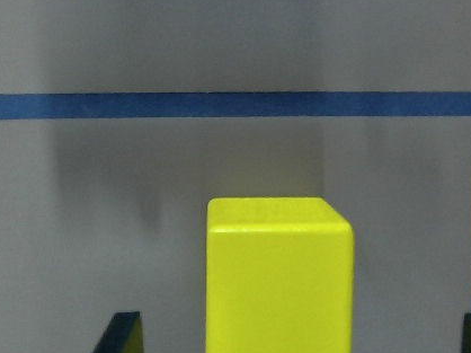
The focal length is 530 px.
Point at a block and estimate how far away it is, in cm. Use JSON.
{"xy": [281, 253], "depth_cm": 17.7}
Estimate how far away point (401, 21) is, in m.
0.222
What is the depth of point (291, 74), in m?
0.221
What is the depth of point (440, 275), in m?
0.238
